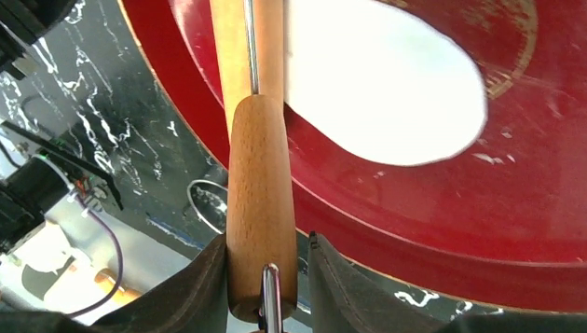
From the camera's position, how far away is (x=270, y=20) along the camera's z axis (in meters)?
0.17

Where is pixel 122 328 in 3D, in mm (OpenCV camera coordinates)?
(-27, 26, 61)

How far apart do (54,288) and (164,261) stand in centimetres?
51.9

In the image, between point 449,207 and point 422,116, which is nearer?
point 422,116

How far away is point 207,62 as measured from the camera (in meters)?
0.24

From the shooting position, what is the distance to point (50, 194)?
484 millimetres

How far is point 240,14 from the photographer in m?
0.16

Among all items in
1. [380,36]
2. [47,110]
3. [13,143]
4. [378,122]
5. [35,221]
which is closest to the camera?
[380,36]

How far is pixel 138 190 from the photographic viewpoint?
0.45 metres

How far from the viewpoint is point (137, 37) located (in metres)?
0.22

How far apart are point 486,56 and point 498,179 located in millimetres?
65

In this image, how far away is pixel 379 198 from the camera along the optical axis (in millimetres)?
249

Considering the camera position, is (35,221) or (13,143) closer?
(35,221)

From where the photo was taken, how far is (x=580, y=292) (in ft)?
0.65

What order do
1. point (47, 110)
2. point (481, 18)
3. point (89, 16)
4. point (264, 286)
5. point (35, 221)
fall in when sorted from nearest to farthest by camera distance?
point (264, 286) < point (481, 18) < point (89, 16) < point (47, 110) < point (35, 221)

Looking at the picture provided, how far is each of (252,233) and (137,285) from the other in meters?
0.78

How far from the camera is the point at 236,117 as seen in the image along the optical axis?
0.16 m

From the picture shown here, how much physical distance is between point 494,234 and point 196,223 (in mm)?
300

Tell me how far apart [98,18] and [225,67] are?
14.3cm

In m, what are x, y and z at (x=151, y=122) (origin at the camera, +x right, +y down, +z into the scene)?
(-0.117, -0.036, 0.328)

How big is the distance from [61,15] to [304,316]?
38.0 centimetres

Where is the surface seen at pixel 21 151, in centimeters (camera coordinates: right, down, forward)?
(-37.6, -2.1, 54.0)

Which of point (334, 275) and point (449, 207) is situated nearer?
point (334, 275)
